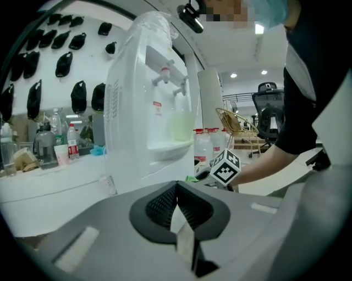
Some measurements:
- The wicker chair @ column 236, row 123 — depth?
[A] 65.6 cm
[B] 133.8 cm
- A
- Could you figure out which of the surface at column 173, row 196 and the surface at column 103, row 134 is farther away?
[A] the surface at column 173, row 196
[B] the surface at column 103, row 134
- B
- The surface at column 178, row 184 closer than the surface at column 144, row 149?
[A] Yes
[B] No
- A
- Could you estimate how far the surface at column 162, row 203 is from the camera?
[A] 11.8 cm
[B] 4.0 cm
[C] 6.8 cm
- C
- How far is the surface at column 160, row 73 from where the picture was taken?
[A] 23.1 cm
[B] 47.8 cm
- A
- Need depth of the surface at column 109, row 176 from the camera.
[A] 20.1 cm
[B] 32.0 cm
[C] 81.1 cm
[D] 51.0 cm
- B
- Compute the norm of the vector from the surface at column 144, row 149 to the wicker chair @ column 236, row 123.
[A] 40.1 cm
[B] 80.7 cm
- B
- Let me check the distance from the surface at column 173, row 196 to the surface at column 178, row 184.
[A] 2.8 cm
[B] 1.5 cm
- B
